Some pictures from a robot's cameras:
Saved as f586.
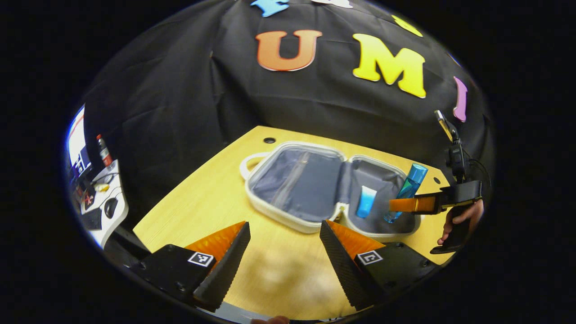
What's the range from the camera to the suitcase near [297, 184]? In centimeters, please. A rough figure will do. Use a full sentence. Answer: The suitcase near [297, 184] has a depth from the camera of 32 cm.
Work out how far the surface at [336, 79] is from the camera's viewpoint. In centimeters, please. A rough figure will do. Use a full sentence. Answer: Judging by eye, the surface at [336, 79] is 46 cm from the camera.
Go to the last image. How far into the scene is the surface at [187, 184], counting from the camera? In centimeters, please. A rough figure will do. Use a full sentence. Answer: The distance from the camera to the surface at [187, 184] is 35 cm.
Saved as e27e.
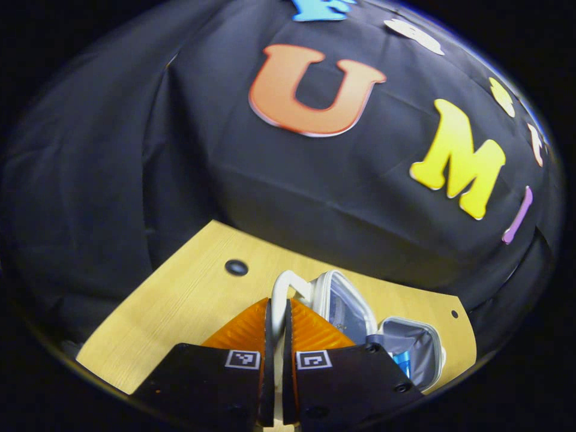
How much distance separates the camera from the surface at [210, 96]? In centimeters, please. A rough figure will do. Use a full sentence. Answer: From where the picture was taken, the surface at [210, 96] is about 35 cm away.
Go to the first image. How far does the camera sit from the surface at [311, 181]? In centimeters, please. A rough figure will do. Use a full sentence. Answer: The distance between the lens and the surface at [311, 181] is 34 cm.
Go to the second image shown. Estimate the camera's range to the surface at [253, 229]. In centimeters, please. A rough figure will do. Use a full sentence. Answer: The surface at [253, 229] lies at roughly 50 cm from the camera.
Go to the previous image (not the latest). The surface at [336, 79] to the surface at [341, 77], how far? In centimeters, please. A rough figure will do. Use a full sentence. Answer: Going straight from the surface at [336, 79] to the surface at [341, 77] covers 2 cm.
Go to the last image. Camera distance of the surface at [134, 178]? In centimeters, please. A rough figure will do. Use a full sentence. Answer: The distance between the camera and the surface at [134, 178] comes out to 38 cm.
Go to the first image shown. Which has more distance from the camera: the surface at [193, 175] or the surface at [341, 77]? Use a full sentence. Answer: Comparing how far the surface at [341, 77] and the surface at [193, 175] are from the camera, the farther is the surface at [341, 77].
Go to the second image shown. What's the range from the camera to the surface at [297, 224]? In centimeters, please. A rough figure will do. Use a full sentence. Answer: In camera coordinates, the surface at [297, 224] has a depth of 48 cm.
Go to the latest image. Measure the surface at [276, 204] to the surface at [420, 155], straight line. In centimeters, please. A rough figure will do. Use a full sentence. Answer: The segment joining the surface at [276, 204] and the surface at [420, 155] has a length of 39 cm.
